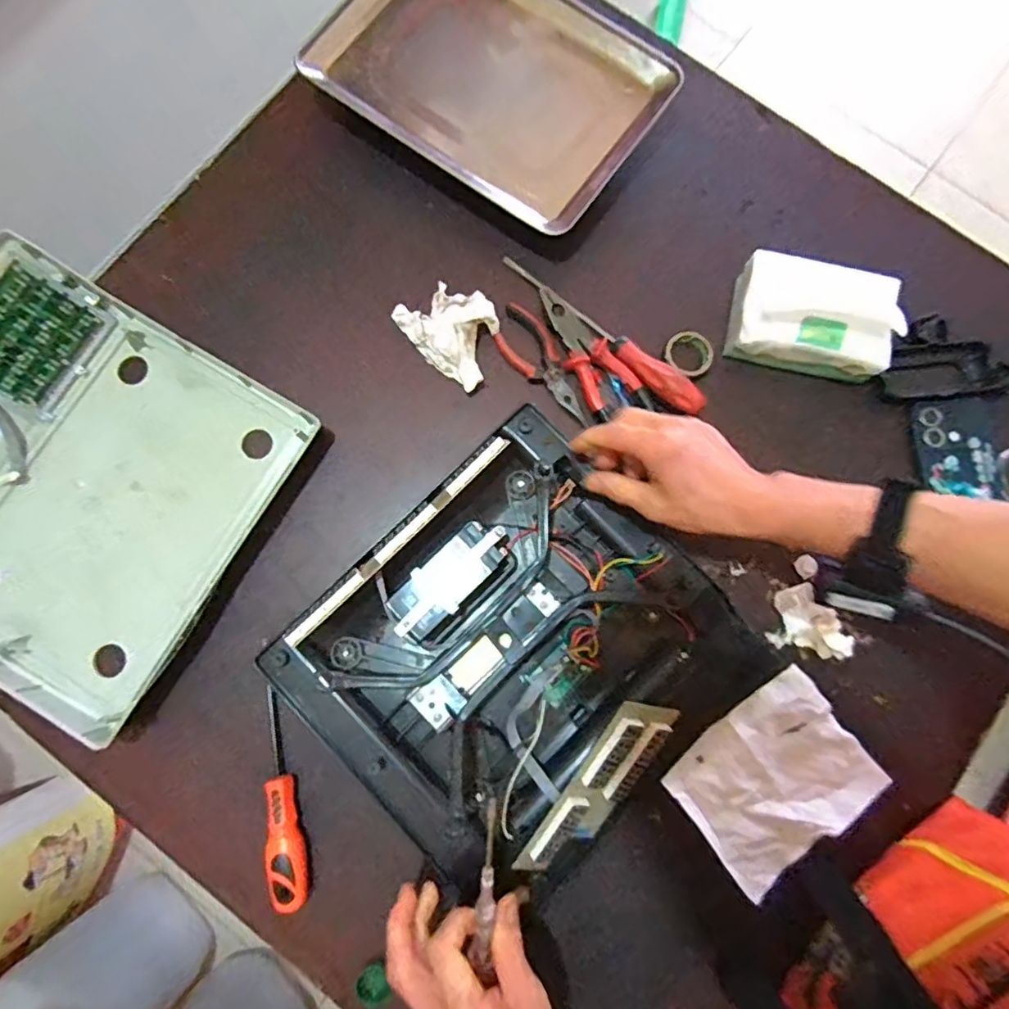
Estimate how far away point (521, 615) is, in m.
0.472
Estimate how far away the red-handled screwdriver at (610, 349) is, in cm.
60.0
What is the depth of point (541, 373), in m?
0.592
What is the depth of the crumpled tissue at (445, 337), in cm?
60.2
